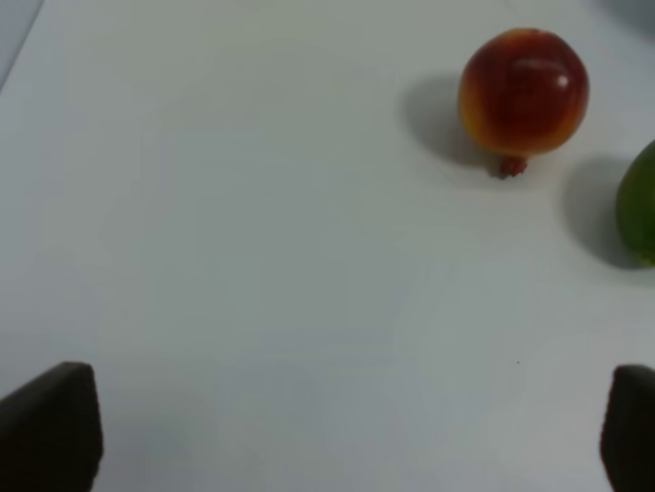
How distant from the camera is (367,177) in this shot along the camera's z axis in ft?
1.395

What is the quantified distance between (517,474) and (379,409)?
0.262 feet

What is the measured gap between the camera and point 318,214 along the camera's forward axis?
410 mm

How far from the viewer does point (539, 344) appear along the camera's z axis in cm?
37.1

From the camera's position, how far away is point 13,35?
446 mm

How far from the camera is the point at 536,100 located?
372mm

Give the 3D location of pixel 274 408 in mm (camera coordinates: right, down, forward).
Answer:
(-33, 89, 350)

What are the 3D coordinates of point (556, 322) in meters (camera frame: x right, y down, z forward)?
(0.135, 0.044, 0.379)

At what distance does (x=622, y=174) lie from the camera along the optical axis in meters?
0.436

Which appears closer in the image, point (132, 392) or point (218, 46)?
point (132, 392)

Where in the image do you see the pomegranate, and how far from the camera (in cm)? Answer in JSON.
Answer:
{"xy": [524, 90], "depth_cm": 37.1}

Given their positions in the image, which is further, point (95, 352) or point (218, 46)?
point (218, 46)

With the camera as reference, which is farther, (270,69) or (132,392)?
(270,69)

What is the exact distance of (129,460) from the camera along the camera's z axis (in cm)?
33.4

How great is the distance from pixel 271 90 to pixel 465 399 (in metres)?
0.253

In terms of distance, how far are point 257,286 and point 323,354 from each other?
0.196 feet

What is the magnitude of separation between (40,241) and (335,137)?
0.667 ft

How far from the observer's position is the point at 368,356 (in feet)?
1.200
